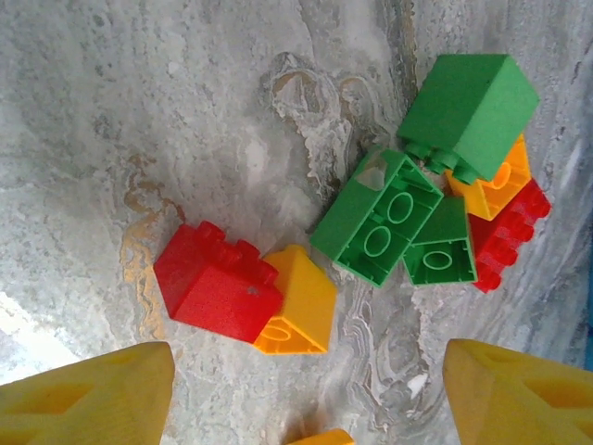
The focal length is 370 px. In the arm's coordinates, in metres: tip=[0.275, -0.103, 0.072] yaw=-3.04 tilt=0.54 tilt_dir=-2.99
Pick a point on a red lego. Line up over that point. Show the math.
Red lego: pixel (215, 283)
Going straight down, the gripper lands at: (260, 303)
Error right in the image ~ -0.013 m
Error up in the image ~ 0.011 m
Image right, in the arm's axes = (cos(yaw), sin(yaw)) = (cos(-3.04), sin(-3.04)) = (-0.995, -0.101)
Image up, in the arm's axes = (-sin(yaw), cos(yaw)) = (0.101, -0.995)
Move = error right * image right + error up * image up = -0.013 * (-0.995, -0.101) + 0.011 * (0.101, -0.995) = (0.014, -0.010) m
Target = tip + move = (0.275, -0.103) + (0.014, -0.010) = (0.289, -0.113) m
Length of the move = sqrt(0.014**2 + (-0.010)**2) = 0.017 m
Already lined up (within 0.02 m)? 0.017 < 0.02, so yes
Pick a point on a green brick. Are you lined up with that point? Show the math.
Green brick: pixel (476, 101)
Going straight down, the gripper lands at: (260, 303)
Error right in the image ~ 0.089 m
Error up in the image ~ 0.055 m
Image right, in the arm's axes = (cos(yaw), sin(yaw)) = (cos(-3.04), sin(-3.04)) = (-0.995, -0.101)
Image up, in the arm's axes = (-sin(yaw), cos(yaw)) = (0.101, -0.995)
Move = error right * image right + error up * image up = 0.089 * (-0.995, -0.101) + 0.055 * (0.101, -0.995) = (-0.083, -0.064) m
Target = tip + move = (0.275, -0.103) + (-0.083, -0.064) = (0.192, -0.167) m
Length of the move = sqrt((-0.083)**2 + (-0.064)**2) = 0.105 m
Lined up (within 0.02 m)? 0.105 >= 0.02, so no
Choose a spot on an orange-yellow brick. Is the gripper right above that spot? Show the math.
Orange-yellow brick: pixel (486, 198)
Going straight down, the gripper lands at: (260, 303)
Error right in the image ~ 0.125 m
Error up in the image ~ 0.007 m
Image right, in the arm's axes = (cos(yaw), sin(yaw)) = (cos(-3.04), sin(-3.04)) = (-0.995, -0.101)
Image up, in the arm's axes = (-sin(yaw), cos(yaw)) = (0.101, -0.995)
Move = error right * image right + error up * image up = 0.125 * (-0.995, -0.101) + 0.007 * (0.101, -0.995) = (-0.124, -0.020) m
Target = tip + move = (0.275, -0.103) + (-0.124, -0.020) = (0.151, -0.123) m
Length of the move = sqrt((-0.124)**2 + (-0.020)**2) = 0.126 m
Lined up (within 0.02 m)? 0.126 >= 0.02, so no
